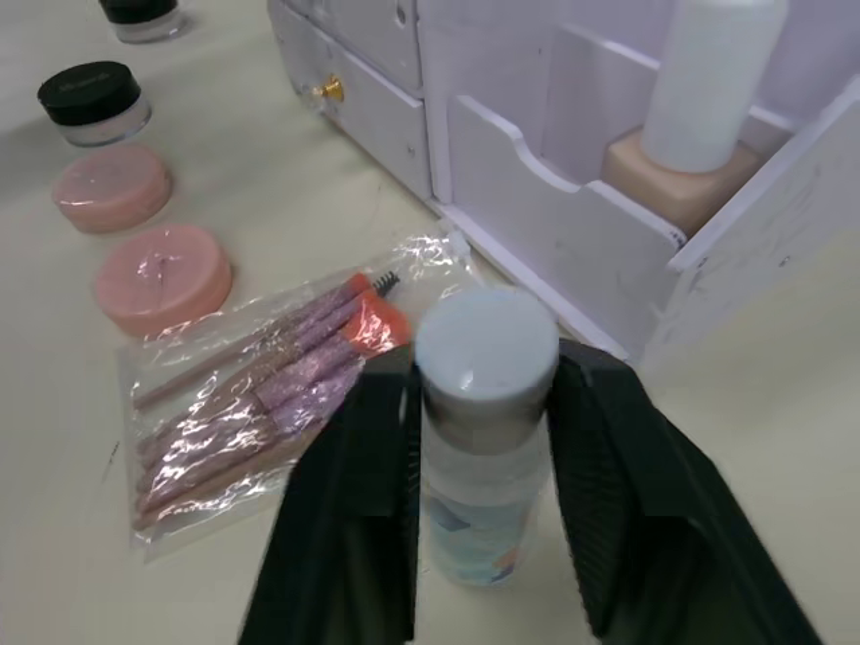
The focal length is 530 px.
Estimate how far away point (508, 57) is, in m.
0.200
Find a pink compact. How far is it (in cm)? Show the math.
Position in the image: (112, 188)
Edges: (63, 212), (165, 166)
Apparent size = √((165 − 63)² + (212 − 166)²) = 112 px
Real size ≈ 5.1 cm
Depth = focal length × real size ÷ apparent size = 530 × 5.1 ÷ 112 = 24.1 cm
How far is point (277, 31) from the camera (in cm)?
29.3
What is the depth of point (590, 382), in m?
0.076
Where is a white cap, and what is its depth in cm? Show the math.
Position in the image: (488, 341)
Edges: (415, 347), (558, 347)
Apparent size = 558 − 415 = 143 px
Real size ≈ 2.2 cm
Depth = focal length × real size ÷ apparent size = 530 × 2.2 ÷ 143 = 8.2 cm
